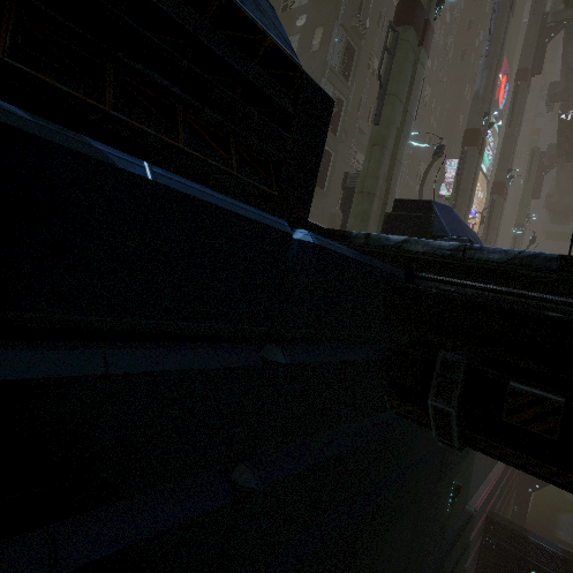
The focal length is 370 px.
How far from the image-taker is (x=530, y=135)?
67.4 metres

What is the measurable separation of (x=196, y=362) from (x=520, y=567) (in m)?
16.9

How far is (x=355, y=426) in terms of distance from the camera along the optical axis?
4.54m

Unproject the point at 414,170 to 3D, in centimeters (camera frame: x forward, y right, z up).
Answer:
(3265, 1115, 1033)

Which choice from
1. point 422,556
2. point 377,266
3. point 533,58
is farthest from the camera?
point 533,58

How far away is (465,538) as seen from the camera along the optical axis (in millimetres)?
11600

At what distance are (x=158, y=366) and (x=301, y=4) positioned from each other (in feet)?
77.0

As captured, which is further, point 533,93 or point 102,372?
point 533,93

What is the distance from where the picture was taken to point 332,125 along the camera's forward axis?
19.5 m

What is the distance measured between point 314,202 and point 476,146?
9.57 metres

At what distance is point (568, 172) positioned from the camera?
39.8m

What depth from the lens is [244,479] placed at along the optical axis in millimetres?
2909

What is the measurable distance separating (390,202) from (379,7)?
59.3 feet

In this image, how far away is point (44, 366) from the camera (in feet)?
4.99

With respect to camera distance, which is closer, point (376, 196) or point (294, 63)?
point (294, 63)

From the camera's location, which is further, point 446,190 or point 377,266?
point 446,190

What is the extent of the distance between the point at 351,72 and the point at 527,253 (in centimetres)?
2084

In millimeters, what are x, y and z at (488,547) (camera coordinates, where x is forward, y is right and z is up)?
(14449, 6987, -9034)

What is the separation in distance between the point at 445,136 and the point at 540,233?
41.5 meters

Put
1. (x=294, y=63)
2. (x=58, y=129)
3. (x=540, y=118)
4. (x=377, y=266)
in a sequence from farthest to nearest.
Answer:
(x=540, y=118)
(x=377, y=266)
(x=294, y=63)
(x=58, y=129)

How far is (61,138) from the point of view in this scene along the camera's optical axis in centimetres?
136

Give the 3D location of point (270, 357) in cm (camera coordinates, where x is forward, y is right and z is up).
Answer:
(287, -13, -53)

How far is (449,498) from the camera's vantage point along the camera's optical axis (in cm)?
992
